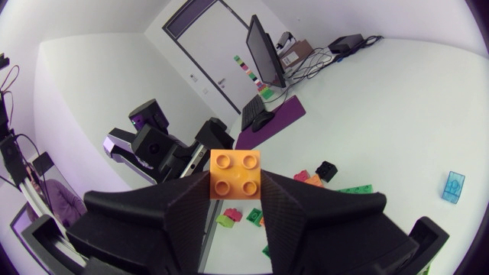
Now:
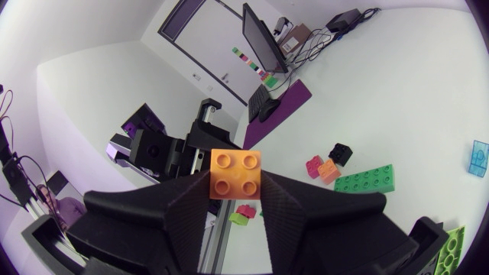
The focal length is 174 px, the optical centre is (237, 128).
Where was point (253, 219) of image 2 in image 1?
[238, 222]
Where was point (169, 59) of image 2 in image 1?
[169, 57]
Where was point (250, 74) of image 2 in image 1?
[248, 83]
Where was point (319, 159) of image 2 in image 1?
[307, 173]
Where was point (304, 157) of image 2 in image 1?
[293, 170]
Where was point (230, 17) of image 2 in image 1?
[236, 25]
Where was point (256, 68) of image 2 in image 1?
[254, 78]
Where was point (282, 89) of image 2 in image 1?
[277, 103]
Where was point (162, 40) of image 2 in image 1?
[165, 36]
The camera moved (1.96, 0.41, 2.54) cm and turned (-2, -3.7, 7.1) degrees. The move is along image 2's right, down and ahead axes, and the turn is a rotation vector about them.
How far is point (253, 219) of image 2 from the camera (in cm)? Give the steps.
In image 1: (238, 222)
Lens distortion: too large to triangulate
Estimated depth: about 34.5 cm
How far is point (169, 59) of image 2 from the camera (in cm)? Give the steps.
In image 1: (169, 57)
Lens distortion: too large to triangulate
Estimated depth: about 254.3 cm
